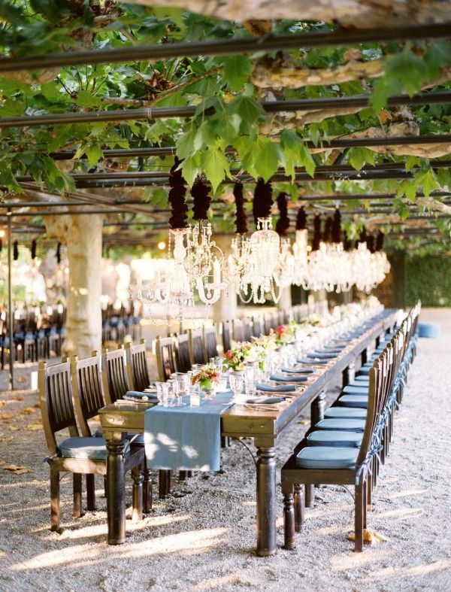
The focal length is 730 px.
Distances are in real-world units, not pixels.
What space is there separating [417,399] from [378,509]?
14.9 ft

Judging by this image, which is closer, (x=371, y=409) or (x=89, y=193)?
(x=371, y=409)

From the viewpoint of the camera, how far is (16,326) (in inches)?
527

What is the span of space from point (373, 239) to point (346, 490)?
702cm

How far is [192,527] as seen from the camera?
4.55 meters

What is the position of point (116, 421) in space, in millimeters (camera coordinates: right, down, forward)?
(-657, 760, 4398)

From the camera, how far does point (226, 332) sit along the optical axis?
9.29 meters

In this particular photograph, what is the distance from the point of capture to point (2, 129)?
4.54 m

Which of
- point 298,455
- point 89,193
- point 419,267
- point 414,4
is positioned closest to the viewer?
point 414,4

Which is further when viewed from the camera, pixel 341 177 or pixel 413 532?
pixel 341 177

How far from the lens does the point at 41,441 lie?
7.01 metres

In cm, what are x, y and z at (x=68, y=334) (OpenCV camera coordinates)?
(-200, 49, 927)

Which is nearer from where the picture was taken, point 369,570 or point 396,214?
point 369,570

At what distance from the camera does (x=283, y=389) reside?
5.04 metres

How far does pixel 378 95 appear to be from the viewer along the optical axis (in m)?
2.12

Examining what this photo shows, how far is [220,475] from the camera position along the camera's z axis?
569 cm

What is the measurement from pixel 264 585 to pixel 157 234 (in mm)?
14306

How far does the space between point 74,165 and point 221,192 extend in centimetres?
149

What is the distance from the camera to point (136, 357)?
6.28 meters

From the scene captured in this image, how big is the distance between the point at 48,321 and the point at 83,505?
976 centimetres

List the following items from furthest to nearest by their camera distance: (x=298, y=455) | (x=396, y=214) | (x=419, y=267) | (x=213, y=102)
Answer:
(x=419, y=267)
(x=396, y=214)
(x=298, y=455)
(x=213, y=102)

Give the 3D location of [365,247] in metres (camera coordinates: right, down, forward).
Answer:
(2.12, -0.74, 10.98)

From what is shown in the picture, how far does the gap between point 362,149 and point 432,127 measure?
1.47ft
